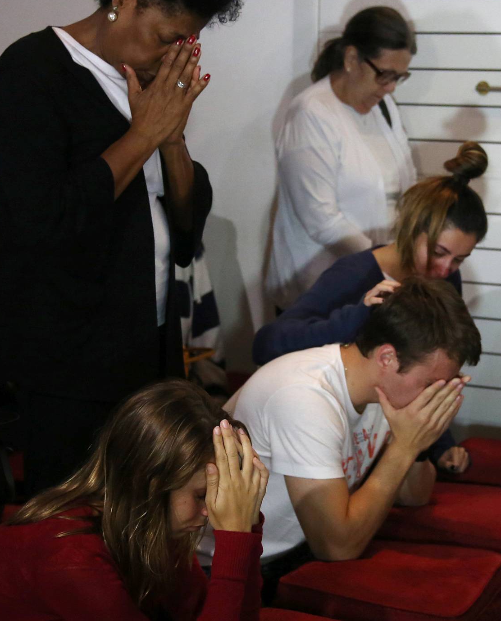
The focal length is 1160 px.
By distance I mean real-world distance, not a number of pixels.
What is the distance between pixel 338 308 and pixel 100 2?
3.02 feet

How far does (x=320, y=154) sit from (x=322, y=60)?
316 millimetres

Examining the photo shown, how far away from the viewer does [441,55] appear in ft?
11.7

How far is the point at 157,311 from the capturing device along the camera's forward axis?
6.93 feet

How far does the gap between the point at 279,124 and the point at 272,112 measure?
0.04 meters

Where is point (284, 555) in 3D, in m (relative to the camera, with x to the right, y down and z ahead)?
(0.07, 0.48, 2.26)

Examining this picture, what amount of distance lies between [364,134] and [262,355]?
1.06m

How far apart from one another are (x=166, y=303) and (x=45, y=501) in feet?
1.86

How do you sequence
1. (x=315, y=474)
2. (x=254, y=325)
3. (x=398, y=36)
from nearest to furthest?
(x=315, y=474)
(x=398, y=36)
(x=254, y=325)

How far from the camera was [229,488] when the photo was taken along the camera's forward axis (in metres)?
1.68

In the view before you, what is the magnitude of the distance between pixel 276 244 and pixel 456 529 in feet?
4.58

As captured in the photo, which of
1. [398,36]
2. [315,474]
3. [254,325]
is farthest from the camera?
[254,325]

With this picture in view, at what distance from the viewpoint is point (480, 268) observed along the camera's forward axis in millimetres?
3622

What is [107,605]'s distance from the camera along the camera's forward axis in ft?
5.22

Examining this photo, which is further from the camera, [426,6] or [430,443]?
[426,6]

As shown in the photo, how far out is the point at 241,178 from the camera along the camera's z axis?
3.83m

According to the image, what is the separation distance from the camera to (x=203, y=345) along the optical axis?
3676mm

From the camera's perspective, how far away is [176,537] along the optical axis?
1725 millimetres

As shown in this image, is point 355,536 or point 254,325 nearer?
point 355,536

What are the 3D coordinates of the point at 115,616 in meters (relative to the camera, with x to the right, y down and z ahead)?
(-0.19, 0.42, 1.59)

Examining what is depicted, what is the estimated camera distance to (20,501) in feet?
8.38

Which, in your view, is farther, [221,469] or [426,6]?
[426,6]

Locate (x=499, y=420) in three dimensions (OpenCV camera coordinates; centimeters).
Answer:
(79, 35, 364)
